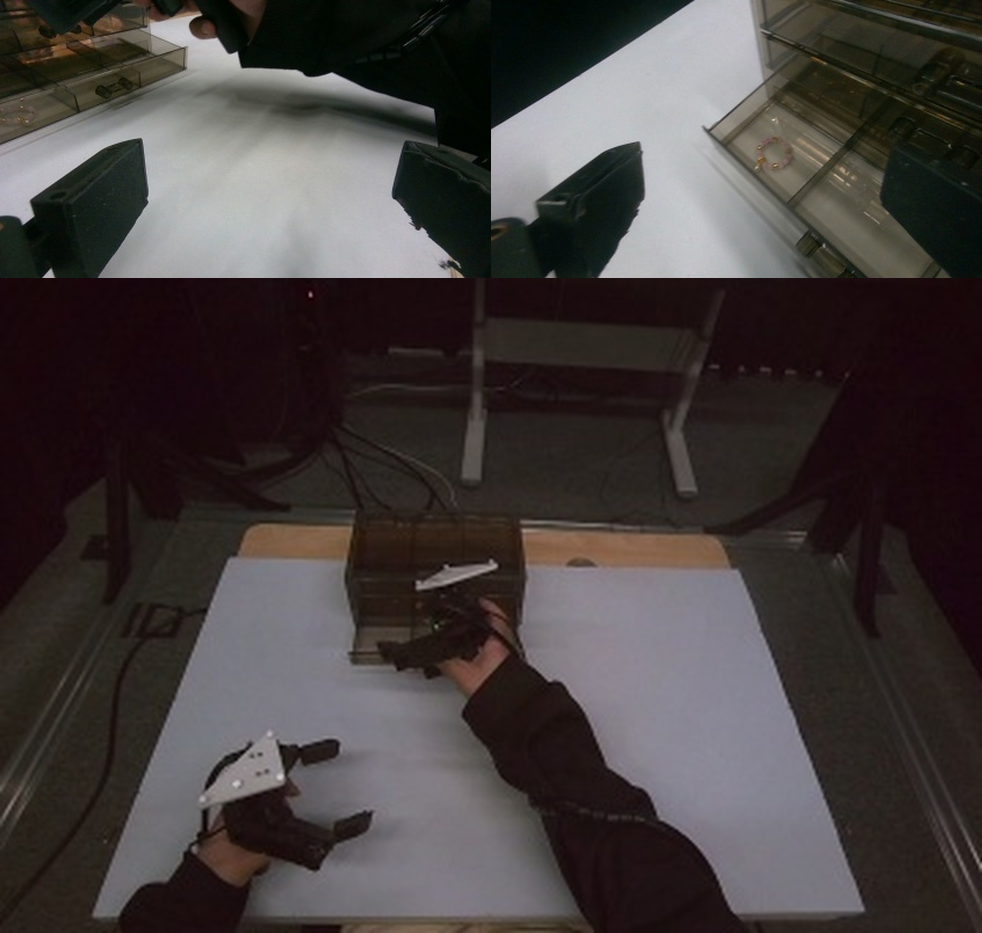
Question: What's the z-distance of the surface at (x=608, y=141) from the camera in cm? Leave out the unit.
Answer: 23.8

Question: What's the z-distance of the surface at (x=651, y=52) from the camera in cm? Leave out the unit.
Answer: 30.6

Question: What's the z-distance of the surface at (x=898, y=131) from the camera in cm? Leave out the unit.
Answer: 12.4

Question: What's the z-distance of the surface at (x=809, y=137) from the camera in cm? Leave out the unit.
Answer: 19.2

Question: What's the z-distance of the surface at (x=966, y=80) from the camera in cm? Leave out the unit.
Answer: 9.1

